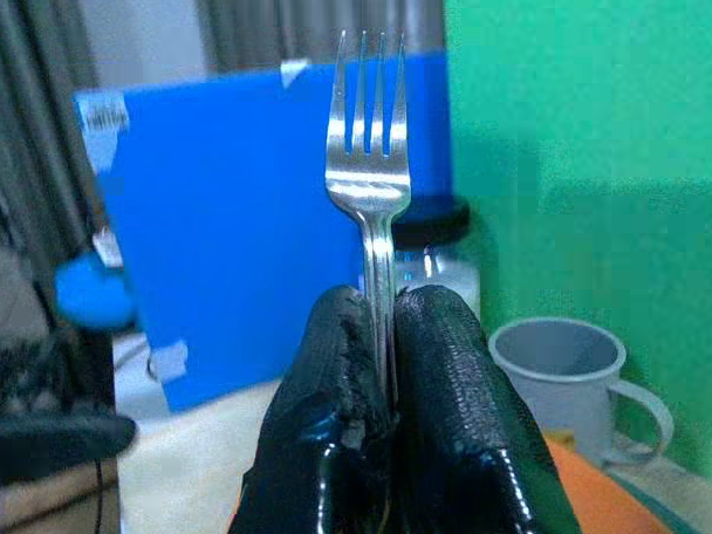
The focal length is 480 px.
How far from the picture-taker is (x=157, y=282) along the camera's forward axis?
0.42 m

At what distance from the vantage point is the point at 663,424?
0.908 ft

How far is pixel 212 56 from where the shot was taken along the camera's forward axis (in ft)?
3.60

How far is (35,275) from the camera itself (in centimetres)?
104.6

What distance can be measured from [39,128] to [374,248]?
1139 millimetres

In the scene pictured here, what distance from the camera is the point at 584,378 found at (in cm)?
28.3

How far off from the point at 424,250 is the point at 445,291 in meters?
0.29

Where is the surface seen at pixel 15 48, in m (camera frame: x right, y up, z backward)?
(-0.677, 0.435, -0.931)

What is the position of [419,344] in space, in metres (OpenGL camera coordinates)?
(0.010, -0.012, -0.074)

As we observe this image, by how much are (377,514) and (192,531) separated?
1.007ft

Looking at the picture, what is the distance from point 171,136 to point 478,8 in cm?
26.9

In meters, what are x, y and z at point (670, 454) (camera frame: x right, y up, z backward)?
(0.204, -0.122, -0.310)

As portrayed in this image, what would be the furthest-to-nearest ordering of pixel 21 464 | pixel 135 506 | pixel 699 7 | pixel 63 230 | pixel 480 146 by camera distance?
pixel 63 230 > pixel 480 146 > pixel 135 506 > pixel 699 7 > pixel 21 464

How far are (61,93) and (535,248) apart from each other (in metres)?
1.05

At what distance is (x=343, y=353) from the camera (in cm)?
6.9

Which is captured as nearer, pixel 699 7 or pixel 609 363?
pixel 699 7

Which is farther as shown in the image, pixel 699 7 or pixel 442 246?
pixel 442 246

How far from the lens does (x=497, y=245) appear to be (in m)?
0.41

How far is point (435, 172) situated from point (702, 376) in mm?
284

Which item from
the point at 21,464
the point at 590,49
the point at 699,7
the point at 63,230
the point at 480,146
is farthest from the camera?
the point at 63,230

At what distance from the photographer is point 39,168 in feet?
3.30

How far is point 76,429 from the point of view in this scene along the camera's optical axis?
18.6 cm
